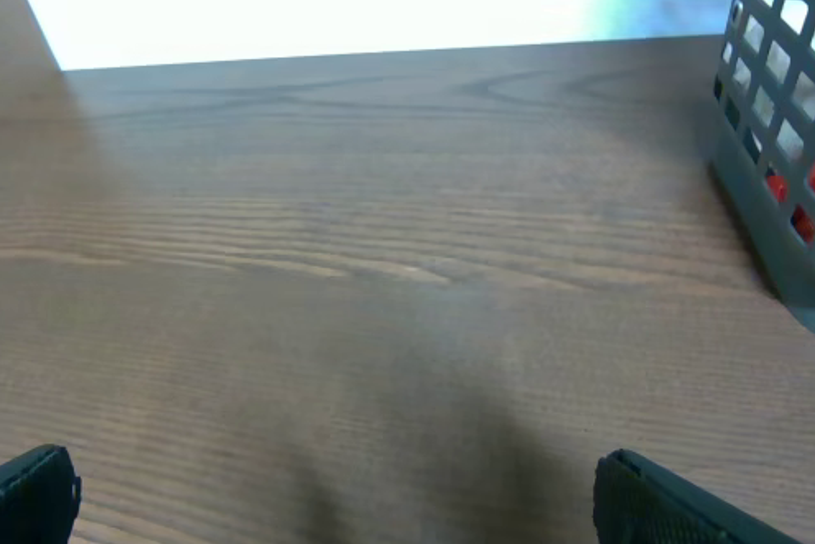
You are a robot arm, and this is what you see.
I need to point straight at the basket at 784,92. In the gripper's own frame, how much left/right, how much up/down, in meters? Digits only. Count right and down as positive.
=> (+0.215, -0.045)
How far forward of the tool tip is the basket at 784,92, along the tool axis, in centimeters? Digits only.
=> 19.7
